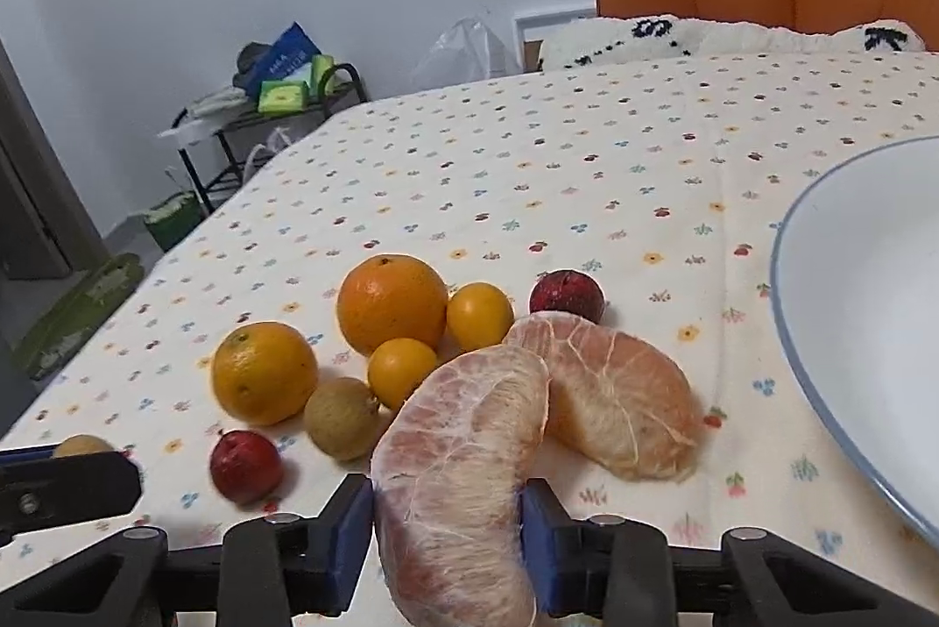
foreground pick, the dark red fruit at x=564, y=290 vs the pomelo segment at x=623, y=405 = The pomelo segment
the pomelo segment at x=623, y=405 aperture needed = 4 cm
